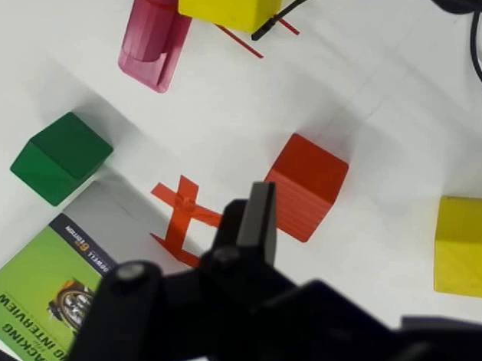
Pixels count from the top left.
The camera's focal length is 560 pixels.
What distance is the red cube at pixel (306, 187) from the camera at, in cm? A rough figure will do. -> 39 cm from the camera.
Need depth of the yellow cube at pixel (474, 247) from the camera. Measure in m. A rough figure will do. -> Depth: 0.37 m.
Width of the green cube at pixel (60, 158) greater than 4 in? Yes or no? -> No.
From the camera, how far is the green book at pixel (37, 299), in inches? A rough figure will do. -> 23 in or so.
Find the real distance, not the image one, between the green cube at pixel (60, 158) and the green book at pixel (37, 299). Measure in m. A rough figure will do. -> My estimate is 0.21 m.
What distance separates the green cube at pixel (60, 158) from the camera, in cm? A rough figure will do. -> Maybe 48 cm.
